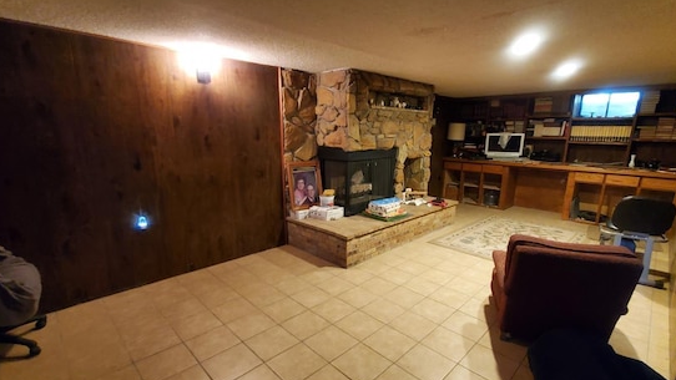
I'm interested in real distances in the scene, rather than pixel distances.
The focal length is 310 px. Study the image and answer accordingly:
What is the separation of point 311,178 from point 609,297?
3064 millimetres

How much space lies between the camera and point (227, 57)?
3.10m

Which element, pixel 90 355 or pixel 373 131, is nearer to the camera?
pixel 90 355

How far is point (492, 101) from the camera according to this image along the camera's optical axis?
581cm

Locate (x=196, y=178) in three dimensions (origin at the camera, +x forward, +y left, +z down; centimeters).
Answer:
(313, 138, -11)

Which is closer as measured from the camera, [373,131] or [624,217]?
[624,217]

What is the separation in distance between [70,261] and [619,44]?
15.0 feet

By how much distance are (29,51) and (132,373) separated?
7.41ft

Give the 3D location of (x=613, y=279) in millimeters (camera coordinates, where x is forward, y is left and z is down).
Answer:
(1659, -1559, 508)

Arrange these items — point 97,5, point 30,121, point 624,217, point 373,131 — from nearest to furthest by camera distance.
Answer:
1. point 97,5
2. point 30,121
3. point 624,217
4. point 373,131

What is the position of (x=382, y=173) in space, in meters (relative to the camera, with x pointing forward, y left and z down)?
(4.24, -0.62, -0.22)

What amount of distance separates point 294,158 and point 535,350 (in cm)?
300

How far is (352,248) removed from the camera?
10.5ft

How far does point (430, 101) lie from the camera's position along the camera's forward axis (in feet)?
15.5

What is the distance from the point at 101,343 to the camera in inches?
84.6

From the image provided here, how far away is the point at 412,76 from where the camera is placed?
3906 millimetres

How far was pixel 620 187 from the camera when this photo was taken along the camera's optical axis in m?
4.54

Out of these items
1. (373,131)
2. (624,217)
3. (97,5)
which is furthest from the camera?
(373,131)

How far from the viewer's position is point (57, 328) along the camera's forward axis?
7.59 feet

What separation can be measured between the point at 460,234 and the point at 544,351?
2.53 metres

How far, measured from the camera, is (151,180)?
2863 millimetres

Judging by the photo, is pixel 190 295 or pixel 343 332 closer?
pixel 343 332

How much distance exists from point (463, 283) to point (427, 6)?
233 cm
